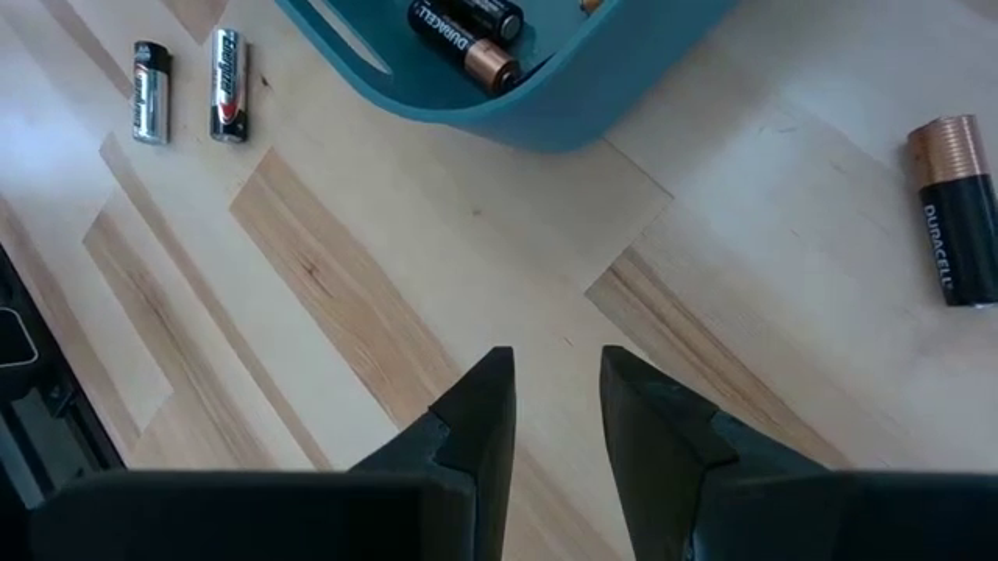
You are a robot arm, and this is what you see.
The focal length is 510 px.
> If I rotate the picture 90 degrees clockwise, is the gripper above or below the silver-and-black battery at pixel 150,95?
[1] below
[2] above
[1]
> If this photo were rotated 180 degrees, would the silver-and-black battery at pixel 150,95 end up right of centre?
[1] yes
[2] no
[1]
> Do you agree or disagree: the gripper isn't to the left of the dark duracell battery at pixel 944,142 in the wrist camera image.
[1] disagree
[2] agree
[1]
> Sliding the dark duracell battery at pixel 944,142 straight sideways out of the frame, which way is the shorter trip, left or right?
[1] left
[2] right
[2]
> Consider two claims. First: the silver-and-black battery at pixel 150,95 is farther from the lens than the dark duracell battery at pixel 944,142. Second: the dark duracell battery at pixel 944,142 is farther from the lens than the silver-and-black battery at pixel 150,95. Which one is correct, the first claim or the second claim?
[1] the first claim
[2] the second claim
[1]
